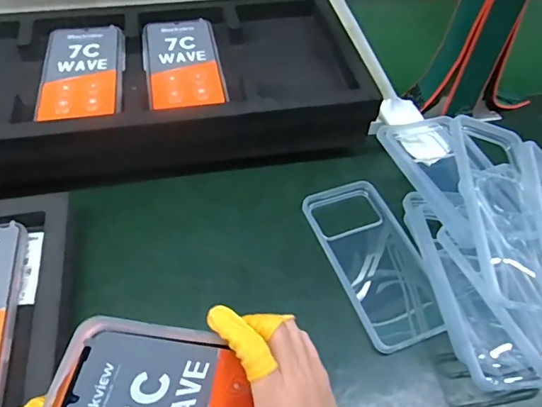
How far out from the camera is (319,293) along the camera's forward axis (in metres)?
0.41

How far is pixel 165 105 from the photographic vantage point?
17.39 inches

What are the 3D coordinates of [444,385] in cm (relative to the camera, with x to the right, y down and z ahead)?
(13.9, 14.6, 36.4)

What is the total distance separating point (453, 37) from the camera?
48.1 centimetres

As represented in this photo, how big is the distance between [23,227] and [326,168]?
307 mm

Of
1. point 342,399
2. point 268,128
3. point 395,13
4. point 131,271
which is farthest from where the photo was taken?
point 395,13

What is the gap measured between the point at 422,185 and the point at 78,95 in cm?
34.9

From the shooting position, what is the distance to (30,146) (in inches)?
16.10

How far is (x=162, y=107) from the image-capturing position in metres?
0.44

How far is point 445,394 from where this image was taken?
35.9cm

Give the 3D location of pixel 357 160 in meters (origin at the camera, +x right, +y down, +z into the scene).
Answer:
(0.097, -0.048, 0.509)

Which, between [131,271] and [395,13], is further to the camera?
[395,13]

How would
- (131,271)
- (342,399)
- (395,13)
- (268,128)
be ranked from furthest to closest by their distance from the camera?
(395,13)
(268,128)
(131,271)
(342,399)

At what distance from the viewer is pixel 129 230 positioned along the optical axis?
43.8 cm

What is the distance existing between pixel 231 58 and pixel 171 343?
1.167ft

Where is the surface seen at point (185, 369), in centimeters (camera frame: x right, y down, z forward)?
(-5.0, 9.7, 26.4)

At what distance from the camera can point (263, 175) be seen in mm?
495

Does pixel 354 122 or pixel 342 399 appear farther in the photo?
pixel 354 122

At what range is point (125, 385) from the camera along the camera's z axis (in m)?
0.24

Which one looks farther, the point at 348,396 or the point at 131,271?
the point at 131,271

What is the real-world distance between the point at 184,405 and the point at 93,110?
29.5 centimetres

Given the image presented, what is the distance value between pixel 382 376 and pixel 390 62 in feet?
1.88
